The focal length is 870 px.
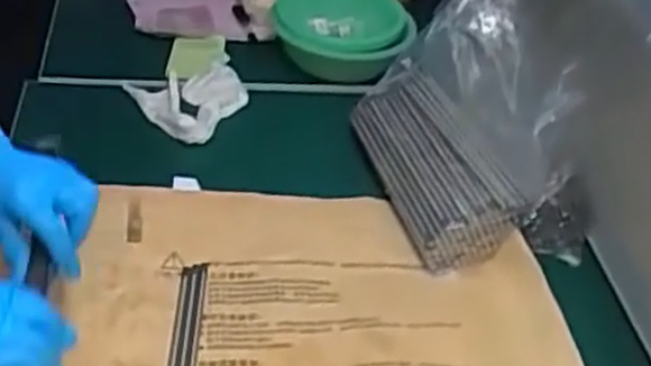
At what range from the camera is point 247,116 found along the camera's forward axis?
3.408 ft

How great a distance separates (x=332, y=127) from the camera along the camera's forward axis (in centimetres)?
102.3

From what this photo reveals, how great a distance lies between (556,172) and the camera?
87.0cm

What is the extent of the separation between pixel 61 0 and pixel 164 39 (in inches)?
7.22

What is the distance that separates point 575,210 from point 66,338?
509 millimetres

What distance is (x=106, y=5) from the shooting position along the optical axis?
1187 millimetres

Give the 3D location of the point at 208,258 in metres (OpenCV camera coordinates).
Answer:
(-0.112, 0.072, 0.832)

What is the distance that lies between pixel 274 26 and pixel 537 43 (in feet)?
1.308

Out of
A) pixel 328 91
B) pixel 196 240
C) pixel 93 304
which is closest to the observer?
pixel 93 304

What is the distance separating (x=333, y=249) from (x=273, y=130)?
8.39 inches

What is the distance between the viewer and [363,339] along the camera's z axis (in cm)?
76.6

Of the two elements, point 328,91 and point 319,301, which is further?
point 328,91

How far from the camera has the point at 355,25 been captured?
3.794 ft

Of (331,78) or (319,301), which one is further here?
(331,78)

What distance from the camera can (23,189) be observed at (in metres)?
0.702

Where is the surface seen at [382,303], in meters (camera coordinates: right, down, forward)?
(0.052, 0.111, 0.808)

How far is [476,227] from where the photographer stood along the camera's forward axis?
32.95 inches

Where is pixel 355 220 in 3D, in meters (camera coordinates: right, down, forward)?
(0.031, 0.039, 0.908)

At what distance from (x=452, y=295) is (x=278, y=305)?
16.5 cm

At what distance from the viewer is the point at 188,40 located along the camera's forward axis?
112.7cm

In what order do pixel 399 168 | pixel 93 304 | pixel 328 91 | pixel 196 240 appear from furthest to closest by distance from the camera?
pixel 328 91, pixel 399 168, pixel 196 240, pixel 93 304

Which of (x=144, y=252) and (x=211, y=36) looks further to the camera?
(x=211, y=36)

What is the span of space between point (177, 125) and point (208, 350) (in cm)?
30.8
